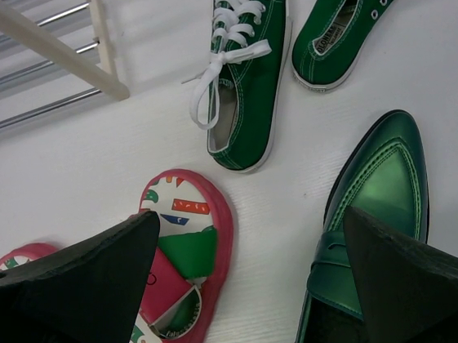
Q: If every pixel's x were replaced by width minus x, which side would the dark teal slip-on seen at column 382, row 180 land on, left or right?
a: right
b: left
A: b
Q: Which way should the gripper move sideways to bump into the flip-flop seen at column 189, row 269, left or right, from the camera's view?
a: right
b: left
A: b
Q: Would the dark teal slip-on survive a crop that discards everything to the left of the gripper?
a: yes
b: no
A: a
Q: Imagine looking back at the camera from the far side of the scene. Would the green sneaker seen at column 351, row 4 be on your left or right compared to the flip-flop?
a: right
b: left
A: b
